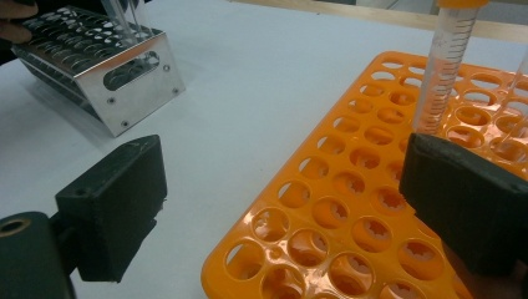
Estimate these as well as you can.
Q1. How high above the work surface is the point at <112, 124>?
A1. It's 1.5 centimeters up.

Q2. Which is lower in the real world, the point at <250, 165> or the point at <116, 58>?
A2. It's the point at <250, 165>.

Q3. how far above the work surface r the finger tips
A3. I'd estimate 9.3 centimeters.

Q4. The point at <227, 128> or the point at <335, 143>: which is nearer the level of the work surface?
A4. It's the point at <227, 128>.

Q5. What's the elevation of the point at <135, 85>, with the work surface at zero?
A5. Its height is 3.9 centimeters.

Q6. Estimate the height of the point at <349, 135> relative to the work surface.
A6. It's 5.0 centimeters up.

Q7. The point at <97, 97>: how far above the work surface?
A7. It's 4.7 centimeters up.

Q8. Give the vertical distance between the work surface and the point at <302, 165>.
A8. It's 4.5 centimeters up.

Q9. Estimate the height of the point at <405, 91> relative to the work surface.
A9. It's 4.9 centimeters up.

